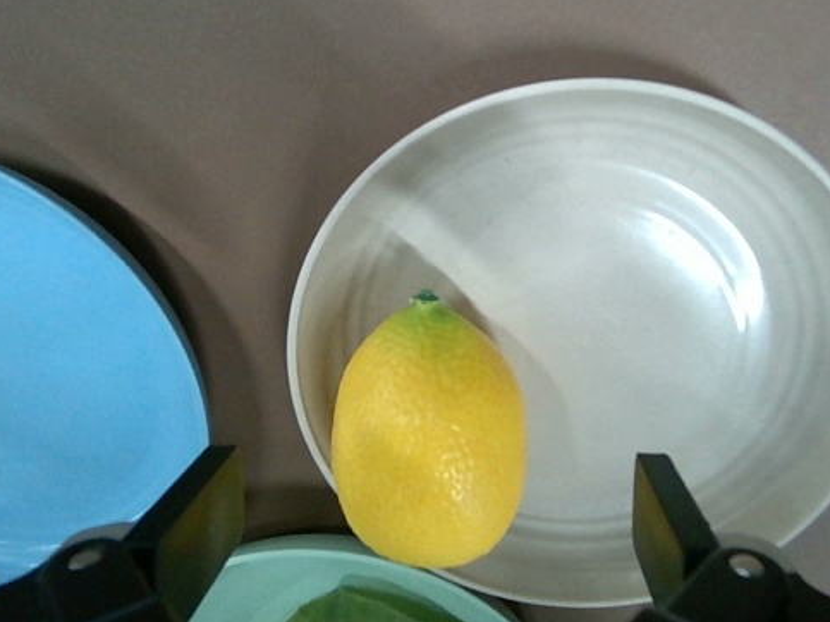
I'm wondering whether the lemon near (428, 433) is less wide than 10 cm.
yes
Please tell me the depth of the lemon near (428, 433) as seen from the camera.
Roughly 19.1 cm from the viewpoint.
